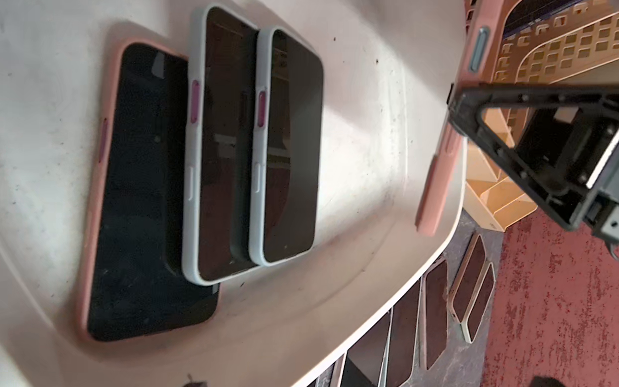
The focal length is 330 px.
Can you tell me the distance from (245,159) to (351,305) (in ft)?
0.411

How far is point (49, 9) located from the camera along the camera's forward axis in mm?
178

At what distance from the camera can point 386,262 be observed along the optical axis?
0.296m

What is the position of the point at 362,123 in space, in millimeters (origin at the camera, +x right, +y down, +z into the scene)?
(55, -64, 329)

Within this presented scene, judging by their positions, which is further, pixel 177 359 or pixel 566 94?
pixel 177 359

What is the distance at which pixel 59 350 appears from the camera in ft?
0.588

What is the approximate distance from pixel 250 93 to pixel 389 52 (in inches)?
7.61

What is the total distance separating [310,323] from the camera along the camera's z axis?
0.235 meters

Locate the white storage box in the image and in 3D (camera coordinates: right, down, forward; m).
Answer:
(51, 13), at (-0.113, -0.076, 0.179)

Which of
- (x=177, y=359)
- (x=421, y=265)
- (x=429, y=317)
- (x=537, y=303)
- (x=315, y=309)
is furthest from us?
(x=537, y=303)

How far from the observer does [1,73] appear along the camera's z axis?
0.170 meters

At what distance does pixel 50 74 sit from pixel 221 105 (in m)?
0.073

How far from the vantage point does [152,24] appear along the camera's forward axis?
0.206m

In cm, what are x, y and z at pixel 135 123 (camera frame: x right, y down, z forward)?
(-8.8, -3.4, 19.7)

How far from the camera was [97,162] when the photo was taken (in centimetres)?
19.2

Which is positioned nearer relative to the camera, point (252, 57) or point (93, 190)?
point (93, 190)

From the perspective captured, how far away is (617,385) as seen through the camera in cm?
55.4

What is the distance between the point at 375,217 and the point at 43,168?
258 millimetres
